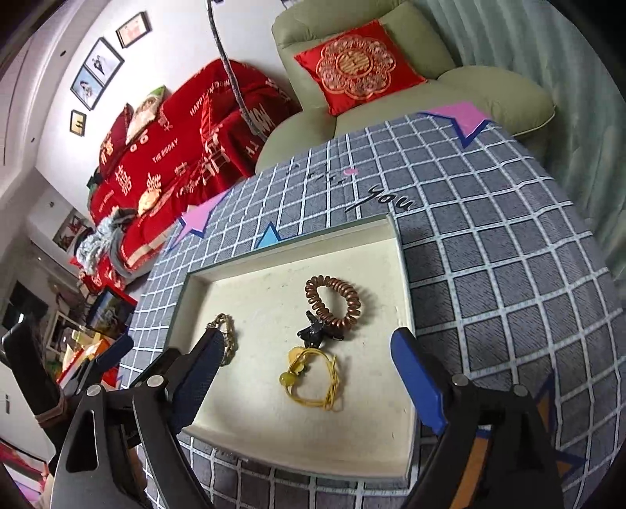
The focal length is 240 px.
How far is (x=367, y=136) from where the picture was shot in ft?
1.20

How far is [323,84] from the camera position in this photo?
29.45 inches

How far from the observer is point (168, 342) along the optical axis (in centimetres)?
27.4

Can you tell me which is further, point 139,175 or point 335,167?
point 139,175

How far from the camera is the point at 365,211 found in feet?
0.89

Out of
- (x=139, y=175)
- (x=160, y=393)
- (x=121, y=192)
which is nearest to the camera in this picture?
(x=160, y=393)

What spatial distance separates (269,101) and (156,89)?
1.07m

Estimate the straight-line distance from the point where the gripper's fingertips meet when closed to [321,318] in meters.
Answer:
0.08

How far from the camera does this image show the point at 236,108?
37.96 inches

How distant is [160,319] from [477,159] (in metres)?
0.56

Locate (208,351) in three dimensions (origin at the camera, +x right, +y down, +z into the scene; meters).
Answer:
(-0.042, 0.036, 0.094)

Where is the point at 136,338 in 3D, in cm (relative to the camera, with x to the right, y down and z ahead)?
(-34.9, 14.5, 39.0)

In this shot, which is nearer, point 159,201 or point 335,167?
point 335,167

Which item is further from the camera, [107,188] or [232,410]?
[107,188]

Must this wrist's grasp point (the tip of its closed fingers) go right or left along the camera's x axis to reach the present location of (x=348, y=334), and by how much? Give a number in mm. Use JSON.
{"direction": "right", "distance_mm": 34}

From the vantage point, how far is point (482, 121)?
25.2cm

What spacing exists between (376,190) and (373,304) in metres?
0.15

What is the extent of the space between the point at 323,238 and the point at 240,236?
7.20 inches

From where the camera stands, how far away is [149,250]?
53.25 inches

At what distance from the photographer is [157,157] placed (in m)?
1.43

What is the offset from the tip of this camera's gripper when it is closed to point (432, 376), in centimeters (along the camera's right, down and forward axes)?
(4.4, 0.2, -5.8)

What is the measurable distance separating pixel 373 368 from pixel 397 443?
65 mm

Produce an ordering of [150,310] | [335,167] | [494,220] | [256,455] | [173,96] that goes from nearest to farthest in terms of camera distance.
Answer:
[256,455] < [494,220] < [335,167] < [150,310] < [173,96]

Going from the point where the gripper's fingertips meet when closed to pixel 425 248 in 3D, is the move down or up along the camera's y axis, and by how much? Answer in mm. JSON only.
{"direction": "up", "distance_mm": 55}

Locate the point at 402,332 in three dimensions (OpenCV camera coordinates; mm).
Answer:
(44, 30, 102)

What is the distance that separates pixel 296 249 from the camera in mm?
262

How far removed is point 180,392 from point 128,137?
82.94 inches
